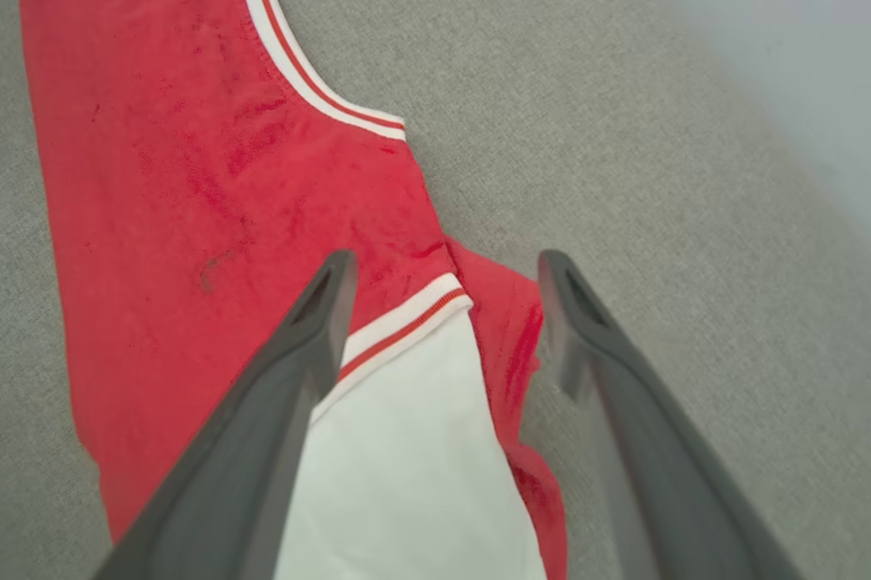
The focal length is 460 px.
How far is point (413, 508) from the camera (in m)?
0.190
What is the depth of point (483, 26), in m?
0.273
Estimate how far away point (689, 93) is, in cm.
29.7
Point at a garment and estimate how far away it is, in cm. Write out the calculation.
Position in the image: (225, 175)
Endpoints: (58, 273), (436, 221)
Span in the image = sqrt((436 - 58)^2 + (273 - 221)^2) = 382 px
True span ≈ 18.0 cm
Distance from the camera = focal length * true span / span in the image = 460 * 18.0 / 382 = 21.7 cm
